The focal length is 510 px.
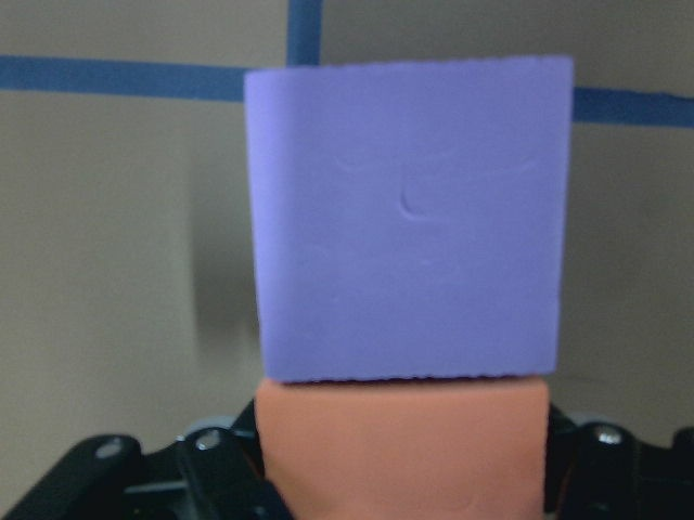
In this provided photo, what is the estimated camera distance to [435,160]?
9.2 cm

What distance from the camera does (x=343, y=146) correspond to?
92mm

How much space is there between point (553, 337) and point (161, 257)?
0.12 meters

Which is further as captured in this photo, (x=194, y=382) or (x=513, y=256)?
(x=194, y=382)

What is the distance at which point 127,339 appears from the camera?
0.549ft

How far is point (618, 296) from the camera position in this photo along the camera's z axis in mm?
160

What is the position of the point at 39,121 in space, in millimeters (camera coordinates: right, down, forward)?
(-96, -42, 154)

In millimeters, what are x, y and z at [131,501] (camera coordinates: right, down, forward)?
(-39, 43, 89)

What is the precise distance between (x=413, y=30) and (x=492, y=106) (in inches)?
2.67

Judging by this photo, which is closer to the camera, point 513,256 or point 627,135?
point 513,256

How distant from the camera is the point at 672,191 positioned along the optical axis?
0.503ft

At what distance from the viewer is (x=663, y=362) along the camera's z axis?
16.4cm

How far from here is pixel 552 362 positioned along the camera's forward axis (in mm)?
100

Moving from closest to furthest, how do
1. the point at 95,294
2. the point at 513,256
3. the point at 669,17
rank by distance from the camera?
1. the point at 513,256
2. the point at 669,17
3. the point at 95,294

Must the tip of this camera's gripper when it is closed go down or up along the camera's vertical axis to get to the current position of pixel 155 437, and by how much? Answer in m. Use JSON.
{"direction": "down", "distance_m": 0.023}

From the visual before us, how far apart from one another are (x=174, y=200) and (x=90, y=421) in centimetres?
8.3

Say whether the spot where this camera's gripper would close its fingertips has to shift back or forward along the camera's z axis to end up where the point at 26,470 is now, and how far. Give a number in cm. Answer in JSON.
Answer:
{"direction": "forward", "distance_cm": 1.9}

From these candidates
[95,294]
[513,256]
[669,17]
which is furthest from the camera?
[95,294]

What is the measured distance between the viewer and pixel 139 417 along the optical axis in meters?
0.17

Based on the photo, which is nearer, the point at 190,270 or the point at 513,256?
the point at 513,256

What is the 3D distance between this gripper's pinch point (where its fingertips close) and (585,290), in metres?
0.07

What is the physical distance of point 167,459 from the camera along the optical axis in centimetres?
10.0

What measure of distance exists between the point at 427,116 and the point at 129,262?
11.4cm

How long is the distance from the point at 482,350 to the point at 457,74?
5.2 cm

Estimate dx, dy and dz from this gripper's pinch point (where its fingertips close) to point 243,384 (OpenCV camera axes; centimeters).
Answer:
(-4.9, 0.3, 1.0)

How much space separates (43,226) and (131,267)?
30mm

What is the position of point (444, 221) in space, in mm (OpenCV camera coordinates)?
(16, -7, 94)
